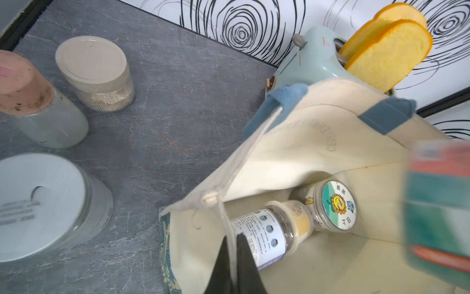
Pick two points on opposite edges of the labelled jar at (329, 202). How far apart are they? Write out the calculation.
Physical span: about 7.2 cm
Edges: (312, 217), (348, 188)
Span in the image = sqrt((348 - 312)^2 + (217 - 188)^2) = 46 px
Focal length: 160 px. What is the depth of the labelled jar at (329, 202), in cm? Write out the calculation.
Distance = focal length * physical span / span in the image = 160 * 7.2 / 46 = 25.0 cm
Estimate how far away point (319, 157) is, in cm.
24.1
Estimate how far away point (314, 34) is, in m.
0.294
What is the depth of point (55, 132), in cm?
21.0
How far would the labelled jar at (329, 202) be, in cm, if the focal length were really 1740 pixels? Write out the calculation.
Distance = focal length * physical span / span in the image = 1740 * 7.2 / 46 = 272.3 cm
